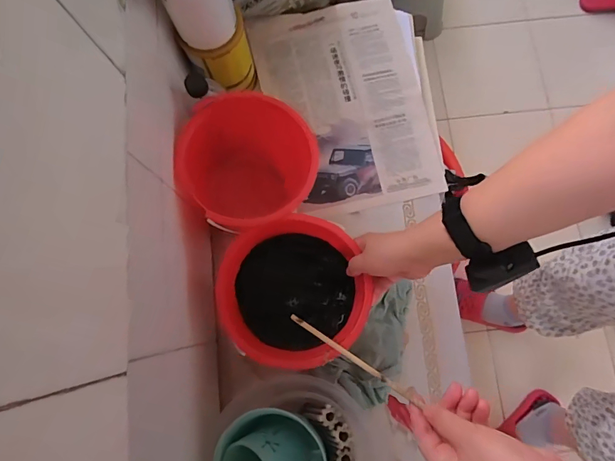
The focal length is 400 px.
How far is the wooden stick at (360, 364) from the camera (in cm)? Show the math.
Edges: (290, 317), (425, 406)
Real size ≈ 17.3 cm
Apparent size = sqrt((425 - 290)^2 + (406 - 317)^2) = 162 px
Depth = focal length * real size / apparent size = 400 * 17.3 / 162 = 42.7 cm
